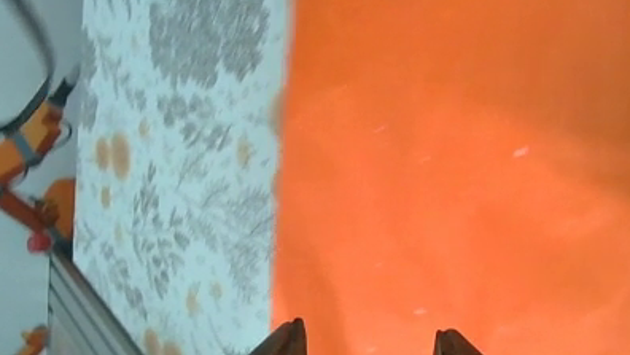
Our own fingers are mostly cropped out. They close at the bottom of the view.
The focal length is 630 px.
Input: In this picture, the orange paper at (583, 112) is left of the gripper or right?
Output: Right
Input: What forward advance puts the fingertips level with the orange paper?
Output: 6.4 cm
